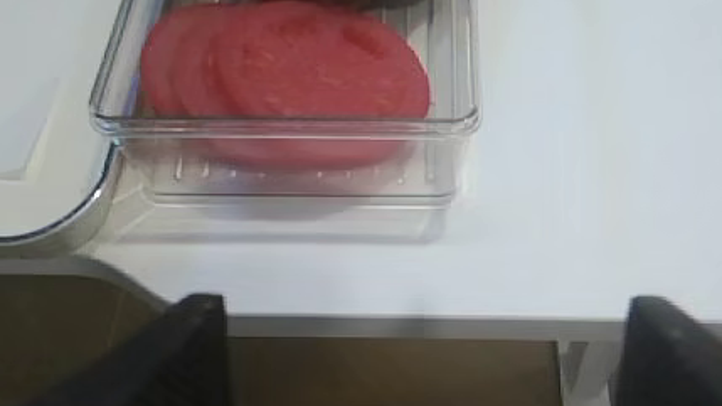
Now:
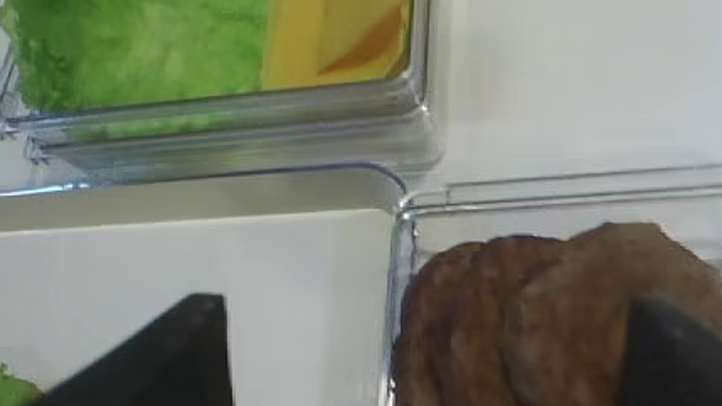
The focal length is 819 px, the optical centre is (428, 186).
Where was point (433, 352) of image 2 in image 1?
out of view
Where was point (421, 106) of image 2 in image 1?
out of view
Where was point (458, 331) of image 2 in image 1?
out of view
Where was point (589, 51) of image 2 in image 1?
out of view
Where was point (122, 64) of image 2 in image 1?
out of view
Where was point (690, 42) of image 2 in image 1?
out of view
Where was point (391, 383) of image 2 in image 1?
out of view
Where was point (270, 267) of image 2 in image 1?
out of view
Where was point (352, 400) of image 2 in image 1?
out of view
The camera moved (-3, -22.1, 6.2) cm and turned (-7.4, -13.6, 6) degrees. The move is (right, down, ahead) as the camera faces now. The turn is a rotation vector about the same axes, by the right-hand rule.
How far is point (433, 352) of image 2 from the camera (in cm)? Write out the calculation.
Same point in image 1: out of view, so can't triangulate
Depth by eye ≈ 27.3 cm
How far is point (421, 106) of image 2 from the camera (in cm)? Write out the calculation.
Same point in image 1: out of view, so can't triangulate
Depth by eye ≈ 34.9 cm
